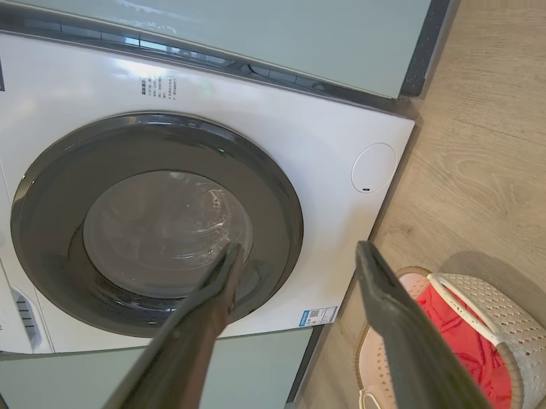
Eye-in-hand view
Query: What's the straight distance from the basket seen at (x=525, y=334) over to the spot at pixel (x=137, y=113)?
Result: roughly 57.1cm
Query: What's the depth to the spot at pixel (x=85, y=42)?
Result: I'd estimate 39.0cm.
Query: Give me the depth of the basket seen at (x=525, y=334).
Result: It's about 29.7cm away.
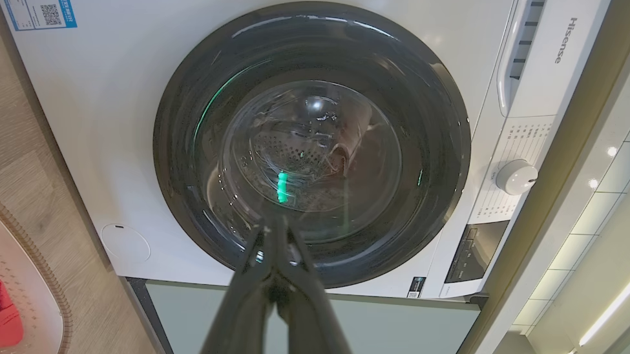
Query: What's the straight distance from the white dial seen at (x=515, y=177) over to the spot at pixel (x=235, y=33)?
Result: roughly 46.0cm
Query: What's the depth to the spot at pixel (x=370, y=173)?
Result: I'd estimate 53.0cm.
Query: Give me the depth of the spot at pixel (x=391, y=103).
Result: It's about 45.1cm away.
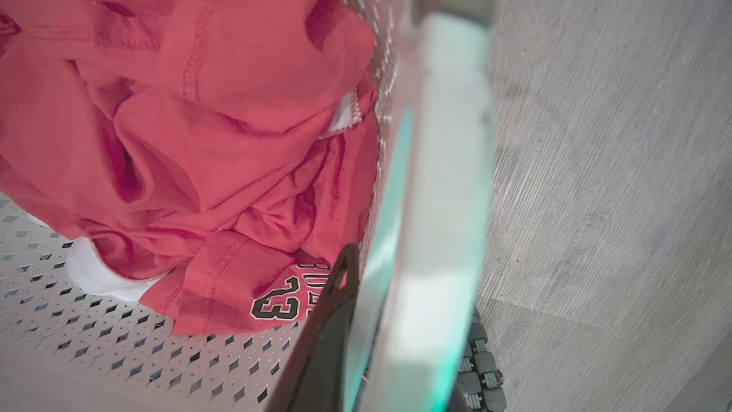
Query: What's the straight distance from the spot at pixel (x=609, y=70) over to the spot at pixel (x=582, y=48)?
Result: roughly 4.6cm
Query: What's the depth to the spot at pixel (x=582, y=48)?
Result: I'd estimate 34.3cm.
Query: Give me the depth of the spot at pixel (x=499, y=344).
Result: It's about 43.9cm away.
